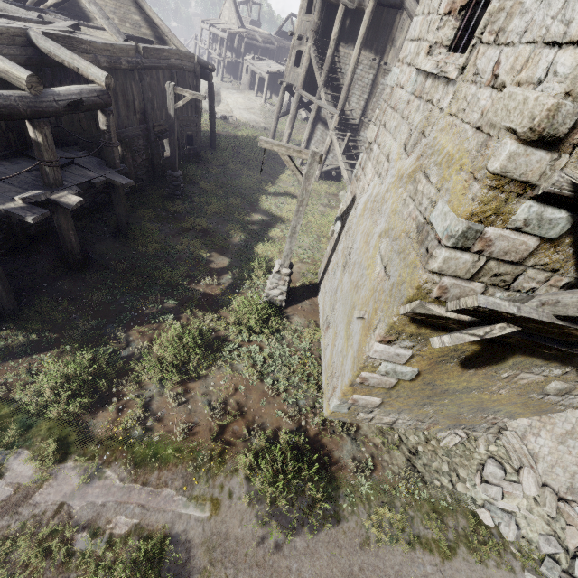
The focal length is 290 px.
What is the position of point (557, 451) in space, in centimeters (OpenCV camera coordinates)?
(591, 357, 636)

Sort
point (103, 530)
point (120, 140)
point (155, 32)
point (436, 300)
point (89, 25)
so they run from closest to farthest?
point (436, 300)
point (103, 530)
point (120, 140)
point (89, 25)
point (155, 32)

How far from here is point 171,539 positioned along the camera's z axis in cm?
495

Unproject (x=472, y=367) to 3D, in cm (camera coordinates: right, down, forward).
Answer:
(346, 147, 544)

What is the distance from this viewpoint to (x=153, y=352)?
7879 mm

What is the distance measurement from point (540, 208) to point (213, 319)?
8.21 metres

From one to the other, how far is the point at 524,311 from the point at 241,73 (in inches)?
1855

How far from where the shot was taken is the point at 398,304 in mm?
4602

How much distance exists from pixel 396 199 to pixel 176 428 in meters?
6.70

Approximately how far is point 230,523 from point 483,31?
28.2 ft

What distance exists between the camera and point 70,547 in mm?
4680

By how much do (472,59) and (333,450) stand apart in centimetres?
749

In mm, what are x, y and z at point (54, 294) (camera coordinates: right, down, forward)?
(-7096, 178, 8750)

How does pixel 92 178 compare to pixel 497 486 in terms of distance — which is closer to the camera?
pixel 497 486

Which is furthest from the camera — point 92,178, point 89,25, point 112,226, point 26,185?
point 89,25

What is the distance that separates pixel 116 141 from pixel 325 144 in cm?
1357

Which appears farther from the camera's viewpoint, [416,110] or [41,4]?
[41,4]

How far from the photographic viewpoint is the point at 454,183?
378 centimetres

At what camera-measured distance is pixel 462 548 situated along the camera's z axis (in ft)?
18.0

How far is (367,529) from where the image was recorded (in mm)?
5543

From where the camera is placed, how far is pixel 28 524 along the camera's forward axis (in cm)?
478

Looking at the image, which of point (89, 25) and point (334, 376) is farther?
point (89, 25)

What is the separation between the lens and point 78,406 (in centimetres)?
644
